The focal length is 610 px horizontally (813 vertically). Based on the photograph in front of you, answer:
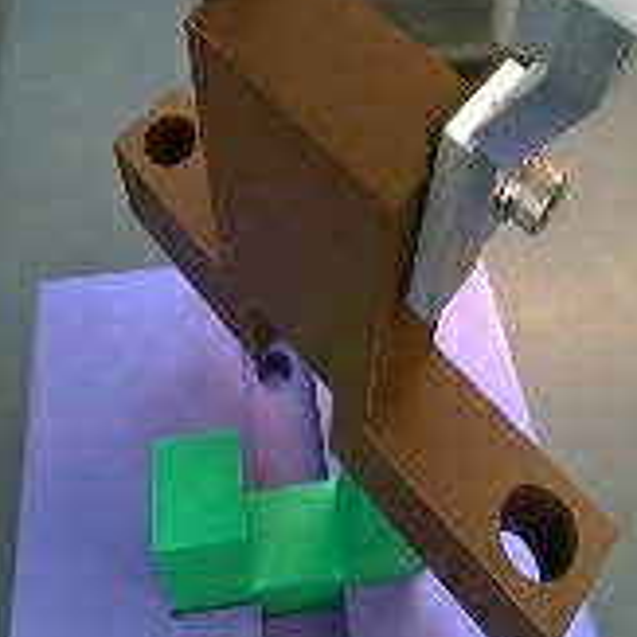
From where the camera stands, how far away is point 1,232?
0.383m

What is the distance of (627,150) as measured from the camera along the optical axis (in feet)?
1.490

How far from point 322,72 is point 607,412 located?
0.288 meters

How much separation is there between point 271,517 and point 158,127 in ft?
0.413

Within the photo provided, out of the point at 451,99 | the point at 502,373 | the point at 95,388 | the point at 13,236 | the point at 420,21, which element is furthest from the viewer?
the point at 420,21

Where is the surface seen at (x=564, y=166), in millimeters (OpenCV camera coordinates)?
(176, -82, 443)

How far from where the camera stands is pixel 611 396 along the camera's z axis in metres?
0.363

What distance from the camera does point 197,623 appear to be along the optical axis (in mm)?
241

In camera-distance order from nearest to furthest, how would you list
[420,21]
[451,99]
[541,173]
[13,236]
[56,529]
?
[541,173]
[451,99]
[56,529]
[13,236]
[420,21]

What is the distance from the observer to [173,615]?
24.1cm

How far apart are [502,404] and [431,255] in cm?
18.0

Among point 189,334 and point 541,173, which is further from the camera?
point 189,334

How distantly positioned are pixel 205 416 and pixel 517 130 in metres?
0.204

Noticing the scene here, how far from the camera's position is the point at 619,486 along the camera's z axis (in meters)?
0.338

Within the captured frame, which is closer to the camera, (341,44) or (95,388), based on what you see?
(341,44)

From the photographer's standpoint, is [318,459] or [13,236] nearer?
[318,459]

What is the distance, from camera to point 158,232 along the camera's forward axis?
0.237m

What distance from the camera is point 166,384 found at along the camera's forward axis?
0.285 meters

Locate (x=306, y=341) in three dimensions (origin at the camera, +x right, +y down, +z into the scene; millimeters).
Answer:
(-4, 5, 180)

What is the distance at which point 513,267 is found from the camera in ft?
1.311

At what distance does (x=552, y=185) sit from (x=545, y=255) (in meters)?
0.312

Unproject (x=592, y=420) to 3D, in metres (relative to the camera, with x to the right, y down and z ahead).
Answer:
(0.155, 0.043, 0.355)

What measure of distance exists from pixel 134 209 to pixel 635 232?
336mm
